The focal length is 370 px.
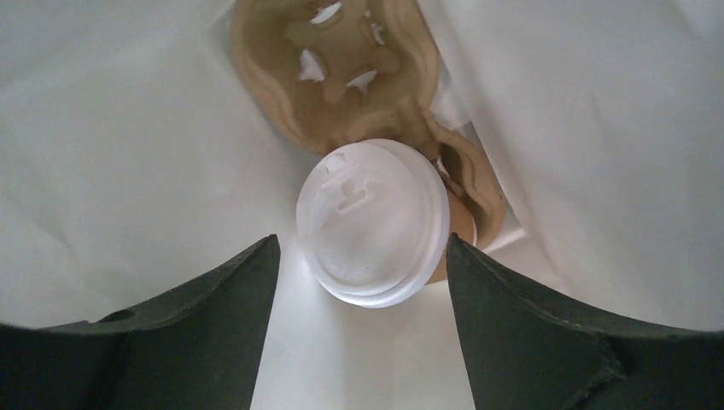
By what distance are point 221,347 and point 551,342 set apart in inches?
2.90

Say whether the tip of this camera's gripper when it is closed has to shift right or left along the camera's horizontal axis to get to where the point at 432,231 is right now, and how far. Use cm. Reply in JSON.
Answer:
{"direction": "right", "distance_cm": 3.3}

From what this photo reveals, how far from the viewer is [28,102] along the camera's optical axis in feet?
0.904

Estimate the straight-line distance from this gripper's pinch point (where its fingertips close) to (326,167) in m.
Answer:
0.062

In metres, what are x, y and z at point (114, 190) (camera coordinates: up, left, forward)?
(0.011, 0.188, 0.274)

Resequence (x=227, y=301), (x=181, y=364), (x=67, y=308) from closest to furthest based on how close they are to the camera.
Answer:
(x=181, y=364) < (x=227, y=301) < (x=67, y=308)

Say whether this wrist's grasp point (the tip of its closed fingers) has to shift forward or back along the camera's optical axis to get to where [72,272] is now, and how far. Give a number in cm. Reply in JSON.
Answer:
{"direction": "forward", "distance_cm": 10.8}

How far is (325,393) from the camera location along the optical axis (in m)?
0.274

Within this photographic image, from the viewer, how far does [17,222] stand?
25.6 cm

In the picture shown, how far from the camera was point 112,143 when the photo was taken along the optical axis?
0.917 ft

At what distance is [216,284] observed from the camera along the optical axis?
9.5cm

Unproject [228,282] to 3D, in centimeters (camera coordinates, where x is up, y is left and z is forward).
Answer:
(-2.0, 3.6, 9.7)

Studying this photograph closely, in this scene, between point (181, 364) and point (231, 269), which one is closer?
point (181, 364)

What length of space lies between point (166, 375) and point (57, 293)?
0.261 meters

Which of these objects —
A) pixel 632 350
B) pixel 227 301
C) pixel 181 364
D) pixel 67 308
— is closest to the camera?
pixel 632 350

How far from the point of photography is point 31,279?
25.1 cm

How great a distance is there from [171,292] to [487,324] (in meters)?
0.083

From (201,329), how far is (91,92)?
0.294 meters

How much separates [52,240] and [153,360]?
0.272 meters

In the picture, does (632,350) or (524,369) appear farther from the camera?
(524,369)

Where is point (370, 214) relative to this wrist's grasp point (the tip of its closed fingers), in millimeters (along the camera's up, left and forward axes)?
(12, -4, 35)

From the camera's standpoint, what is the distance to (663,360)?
0.045m

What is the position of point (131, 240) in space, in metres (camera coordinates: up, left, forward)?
(-0.026, 0.172, 0.270)

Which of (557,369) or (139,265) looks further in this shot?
(139,265)

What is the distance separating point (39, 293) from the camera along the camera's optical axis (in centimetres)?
25.0

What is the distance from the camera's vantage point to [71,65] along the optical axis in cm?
28.6

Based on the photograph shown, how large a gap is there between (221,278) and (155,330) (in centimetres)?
3.6
